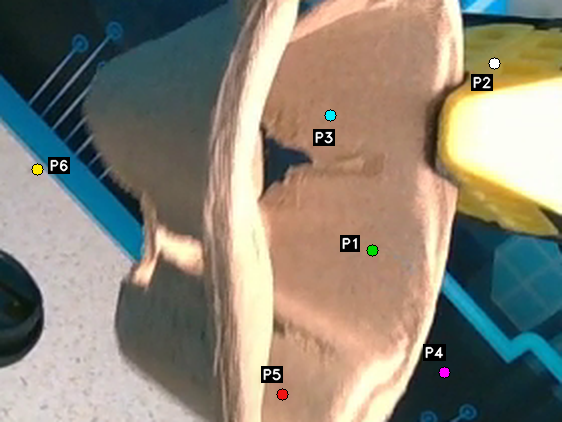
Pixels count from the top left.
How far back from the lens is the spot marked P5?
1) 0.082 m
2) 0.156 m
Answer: 2
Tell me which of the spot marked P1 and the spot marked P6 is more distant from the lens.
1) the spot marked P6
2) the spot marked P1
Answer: 1
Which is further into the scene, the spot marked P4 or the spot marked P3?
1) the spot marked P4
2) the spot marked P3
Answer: 1
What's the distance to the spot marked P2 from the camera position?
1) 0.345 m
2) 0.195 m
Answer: 2
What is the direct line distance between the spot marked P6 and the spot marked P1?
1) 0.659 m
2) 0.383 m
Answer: 1
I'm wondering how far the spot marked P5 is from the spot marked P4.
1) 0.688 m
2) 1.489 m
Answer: 1
